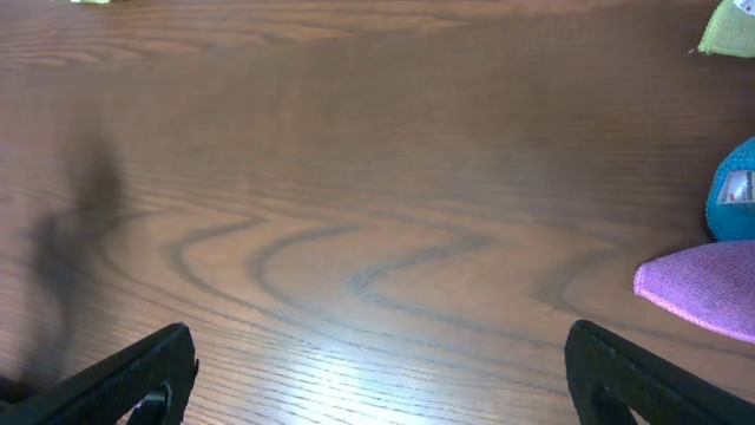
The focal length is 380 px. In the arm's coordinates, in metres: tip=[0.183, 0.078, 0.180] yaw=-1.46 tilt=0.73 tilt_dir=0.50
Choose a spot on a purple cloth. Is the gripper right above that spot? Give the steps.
Purple cloth: pixel (696, 282)
Where the gripper would land: (461, 322)
Gap right in the picture ≈ 0.137 m
Gap up in the picture ≈ 0.025 m
Picture right, in the arm's axes = (cos(yaw), sin(yaw)) = (cos(-1.46), sin(-1.46)) = (0.111, -0.994)
Picture up, in the arm's axes = (-sin(yaw), cos(yaw)) = (0.994, 0.111)
Move = gap right × picture right + gap up × picture up = 0.137 × (0.111, -0.994) + 0.025 × (0.994, 0.111) = (0.040, -0.133) m
Target = tip + move = (0.183, 0.078) + (0.040, -0.133) = (0.223, -0.055) m
Length of the move = √(0.040² + (-0.133)²) = 0.139 m
Lined up (within 0.02 m)? 0.139 ≥ 0.02, so no
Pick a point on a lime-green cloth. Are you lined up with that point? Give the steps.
Lime-green cloth: pixel (729, 31)
Where the gripper would land: (461, 322)
Gap right in the picture ≈ 0.176 m
Gap up in the picture ≈ 0.181 m
Picture right, in the arm's axes = (cos(yaw), sin(yaw)) = (cos(-1.46), sin(-1.46)) = (0.111, -0.994)
Picture up, in the arm's axes = (-sin(yaw), cos(yaw)) = (0.994, 0.111)
Move = gap right × picture right + gap up × picture up = 0.176 × (0.111, -0.994) + 0.181 × (0.994, 0.111) = (0.199, -0.155) m
Target = tip + move = (0.183, 0.078) + (0.199, -0.155) = (0.382, -0.077) m
Length of the move = √(0.199² + (-0.155)²) = 0.252 m
Lined up (within 0.02 m)? 0.252 ≥ 0.02, so no
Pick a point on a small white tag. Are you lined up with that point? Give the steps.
Small white tag: pixel (735, 194)
Where the gripper would land: (461, 322)
Gap right in the picture ≈ 0.167 m
Gap up in the picture ≈ 0.078 m
Picture right, in the arm's axes = (cos(yaw), sin(yaw)) = (cos(-1.46), sin(-1.46)) = (0.111, -0.994)
Picture up, in the arm's axes = (-sin(yaw), cos(yaw)) = (0.994, 0.111)
Move = gap right × picture right + gap up × picture up = 0.167 × (0.111, -0.994) + 0.078 × (0.994, 0.111) = (0.096, -0.157) m
Target = tip + move = (0.183, 0.078) + (0.096, -0.157) = (0.279, -0.079) m
Length of the move = √(0.096² + (-0.157)²) = 0.184 m
Lined up (within 0.02 m)? 0.184 ≥ 0.02, so no
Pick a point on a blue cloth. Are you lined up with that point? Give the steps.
Blue cloth: pixel (729, 217)
Where the gripper would land: (461, 322)
Gap right in the picture ≈ 0.162 m
Gap up in the picture ≈ 0.063 m
Picture right, in the arm's axes = (cos(yaw), sin(yaw)) = (cos(-1.46), sin(-1.46)) = (0.111, -0.994)
Picture up, in the arm's axes = (-sin(yaw), cos(yaw)) = (0.994, 0.111)
Move = gap right × picture right + gap up × picture up = 0.162 × (0.111, -0.994) + 0.063 × (0.994, 0.111) = (0.081, -0.154) m
Target = tip + move = (0.183, 0.078) + (0.081, -0.154) = (0.264, -0.076) m
Length of the move = √(0.081² + (-0.154)²) = 0.174 m
Lined up (within 0.02 m)? 0.174 ≥ 0.02, so no
